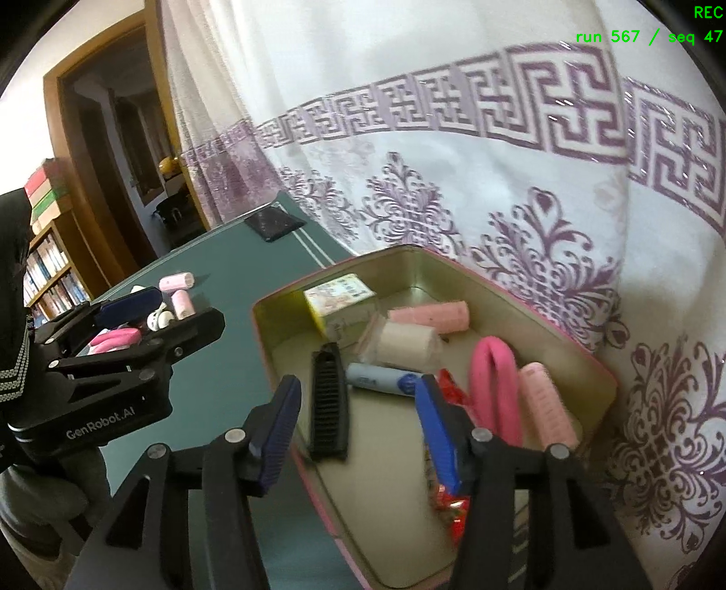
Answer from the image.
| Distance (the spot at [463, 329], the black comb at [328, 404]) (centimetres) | 13.3 |
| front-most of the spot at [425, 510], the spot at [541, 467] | spot at [541, 467] |
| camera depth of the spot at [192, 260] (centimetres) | 50.3 |
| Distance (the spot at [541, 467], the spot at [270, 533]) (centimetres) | 18.0 |
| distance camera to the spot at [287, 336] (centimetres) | 27.0 |
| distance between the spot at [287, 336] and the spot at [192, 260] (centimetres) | 38.3 |
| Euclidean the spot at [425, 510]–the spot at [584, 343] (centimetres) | 14.7 |
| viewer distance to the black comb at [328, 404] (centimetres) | 19.9 |
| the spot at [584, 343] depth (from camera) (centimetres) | 13.5 |
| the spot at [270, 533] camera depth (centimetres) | 14.3 |
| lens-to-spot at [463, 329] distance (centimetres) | 23.8 |
